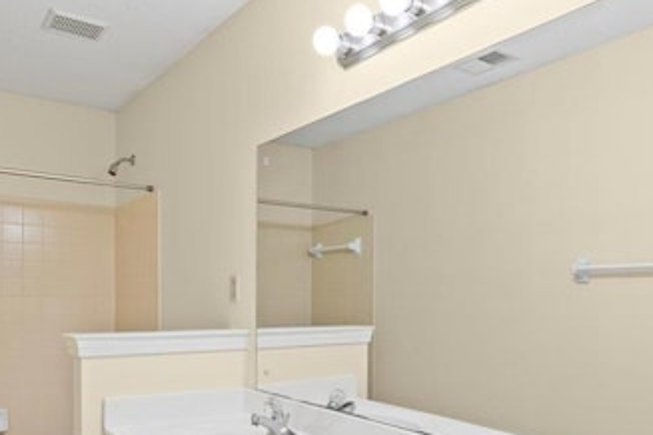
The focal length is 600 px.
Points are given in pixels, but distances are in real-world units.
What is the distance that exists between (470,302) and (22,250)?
9.85 feet

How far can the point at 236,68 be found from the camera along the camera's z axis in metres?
2.54

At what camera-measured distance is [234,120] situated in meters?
2.52

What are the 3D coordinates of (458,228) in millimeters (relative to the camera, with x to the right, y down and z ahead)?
(315, 30, 1436)

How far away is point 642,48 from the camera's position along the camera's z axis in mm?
1126

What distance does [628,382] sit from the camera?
1.08 m

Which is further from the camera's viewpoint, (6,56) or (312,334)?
(6,56)

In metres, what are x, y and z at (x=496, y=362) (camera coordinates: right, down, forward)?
(0.38, 0.33, 1.32)

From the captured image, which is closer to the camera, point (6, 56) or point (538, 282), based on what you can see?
point (538, 282)

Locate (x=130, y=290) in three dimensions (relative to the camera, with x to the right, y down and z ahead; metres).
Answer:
(-1.14, 0.44, 3.53)

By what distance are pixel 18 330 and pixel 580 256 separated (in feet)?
10.7

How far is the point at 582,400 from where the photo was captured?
115 centimetres

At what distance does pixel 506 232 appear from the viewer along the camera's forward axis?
1322 mm

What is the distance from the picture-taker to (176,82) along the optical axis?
121 inches

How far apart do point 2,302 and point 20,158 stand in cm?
83

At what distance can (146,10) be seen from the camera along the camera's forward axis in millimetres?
2556

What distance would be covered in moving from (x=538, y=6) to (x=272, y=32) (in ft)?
3.94

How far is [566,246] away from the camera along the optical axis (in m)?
1.20

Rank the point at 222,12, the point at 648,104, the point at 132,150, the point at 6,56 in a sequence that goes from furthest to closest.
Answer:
1. the point at 132,150
2. the point at 6,56
3. the point at 222,12
4. the point at 648,104

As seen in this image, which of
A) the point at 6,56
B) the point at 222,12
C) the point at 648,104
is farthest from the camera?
the point at 6,56

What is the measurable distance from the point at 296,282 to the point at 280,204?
286 mm

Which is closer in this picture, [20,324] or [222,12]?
[222,12]

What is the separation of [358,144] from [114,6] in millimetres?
1335
